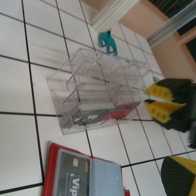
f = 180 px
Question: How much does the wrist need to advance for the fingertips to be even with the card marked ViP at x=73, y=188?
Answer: 101 millimeters

